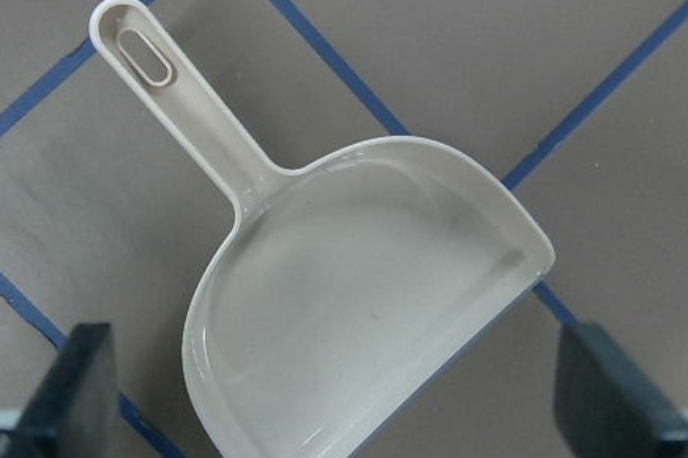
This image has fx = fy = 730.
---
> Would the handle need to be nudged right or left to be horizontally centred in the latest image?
right
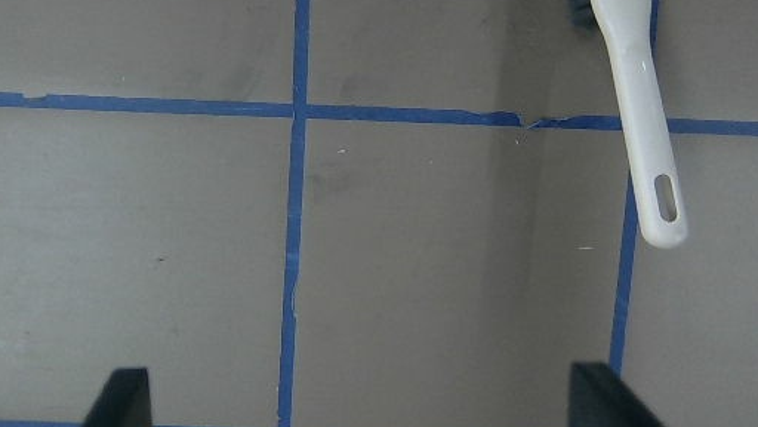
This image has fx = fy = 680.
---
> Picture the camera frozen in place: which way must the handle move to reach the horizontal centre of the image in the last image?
left
